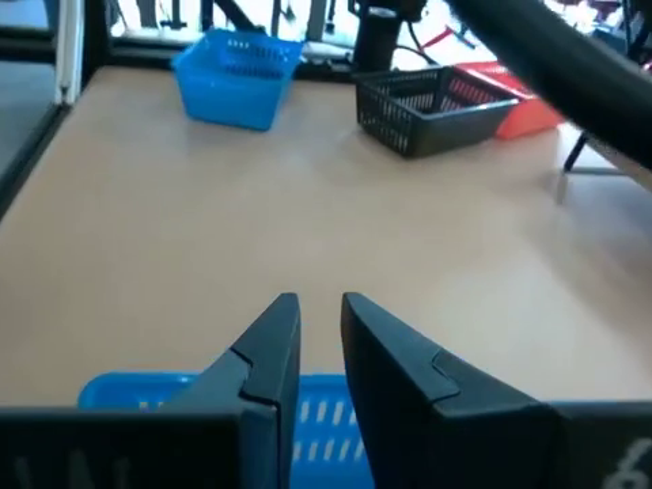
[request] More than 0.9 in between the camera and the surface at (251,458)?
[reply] yes
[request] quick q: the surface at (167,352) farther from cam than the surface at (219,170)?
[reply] no
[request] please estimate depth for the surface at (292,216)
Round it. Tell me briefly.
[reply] 14 in or so.
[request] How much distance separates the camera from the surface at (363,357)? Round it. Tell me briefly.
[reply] Close to 4 in.
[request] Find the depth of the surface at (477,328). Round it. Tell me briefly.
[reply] It's about 12 in away.
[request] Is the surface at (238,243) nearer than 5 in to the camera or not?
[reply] no
